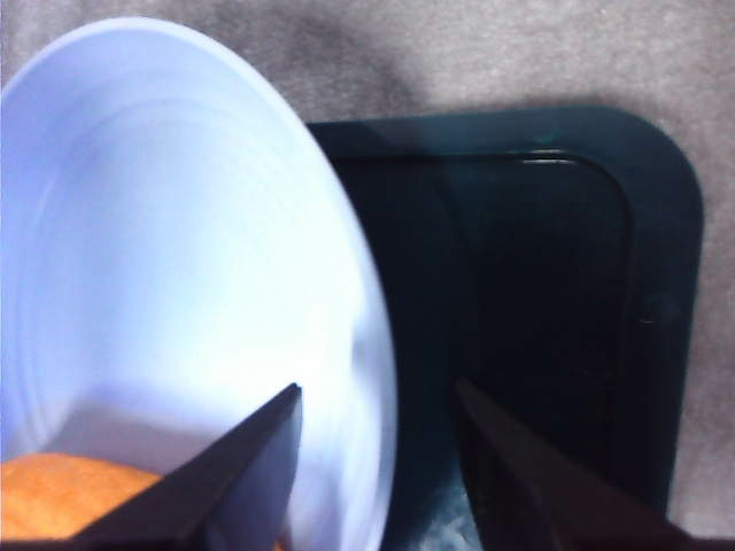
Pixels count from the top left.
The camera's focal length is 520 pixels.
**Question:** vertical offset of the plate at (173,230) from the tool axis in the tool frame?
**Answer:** Up 2.3 cm.

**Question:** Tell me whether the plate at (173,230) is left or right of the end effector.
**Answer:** Left.

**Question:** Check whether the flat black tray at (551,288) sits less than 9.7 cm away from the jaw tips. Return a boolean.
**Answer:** True

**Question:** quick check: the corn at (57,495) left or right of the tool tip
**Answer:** Left.

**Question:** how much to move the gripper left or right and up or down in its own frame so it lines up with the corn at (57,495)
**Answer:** Left 9.5 cm, down 4.5 cm.

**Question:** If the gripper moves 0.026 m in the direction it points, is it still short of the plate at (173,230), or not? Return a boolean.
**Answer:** True

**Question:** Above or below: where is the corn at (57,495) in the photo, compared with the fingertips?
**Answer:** Below.

